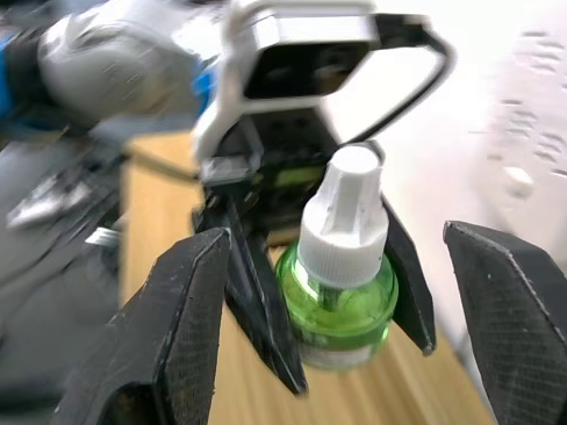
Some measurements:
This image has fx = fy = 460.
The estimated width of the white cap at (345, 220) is 0.024 metres.
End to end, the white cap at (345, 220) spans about 0.042 metres.
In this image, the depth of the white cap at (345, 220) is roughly 0.126 metres.
